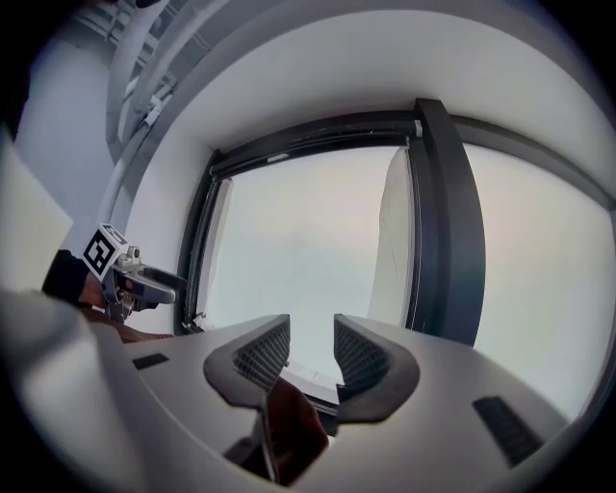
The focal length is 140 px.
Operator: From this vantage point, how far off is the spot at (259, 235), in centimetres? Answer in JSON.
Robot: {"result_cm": 49.7}
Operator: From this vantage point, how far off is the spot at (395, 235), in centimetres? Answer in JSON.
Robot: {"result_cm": 32.9}
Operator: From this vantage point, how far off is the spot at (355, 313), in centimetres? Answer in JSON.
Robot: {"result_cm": 33.7}
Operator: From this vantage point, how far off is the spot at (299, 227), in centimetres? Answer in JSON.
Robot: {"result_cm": 43.6}
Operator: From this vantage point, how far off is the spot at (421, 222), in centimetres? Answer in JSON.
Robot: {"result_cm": 25.6}
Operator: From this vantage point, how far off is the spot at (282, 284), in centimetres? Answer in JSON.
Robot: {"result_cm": 43.1}
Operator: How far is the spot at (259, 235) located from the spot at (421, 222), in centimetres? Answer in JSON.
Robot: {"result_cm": 47.3}
